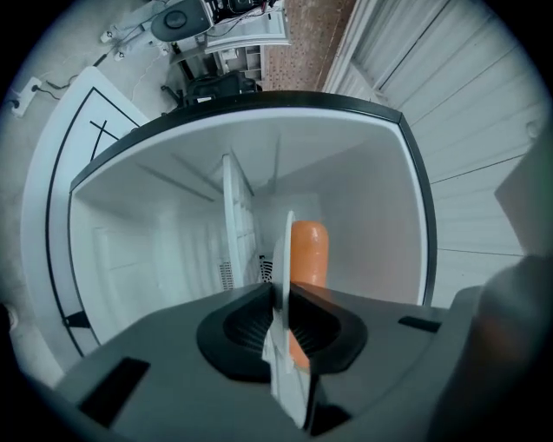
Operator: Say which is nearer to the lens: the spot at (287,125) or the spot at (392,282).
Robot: spot at (287,125)
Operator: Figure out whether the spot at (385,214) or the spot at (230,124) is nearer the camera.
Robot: spot at (230,124)
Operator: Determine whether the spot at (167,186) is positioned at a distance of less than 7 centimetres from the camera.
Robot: no
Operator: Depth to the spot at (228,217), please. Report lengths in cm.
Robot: 11.3
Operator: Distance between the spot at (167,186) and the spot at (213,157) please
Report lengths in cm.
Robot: 7.8
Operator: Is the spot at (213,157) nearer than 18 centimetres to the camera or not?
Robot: yes
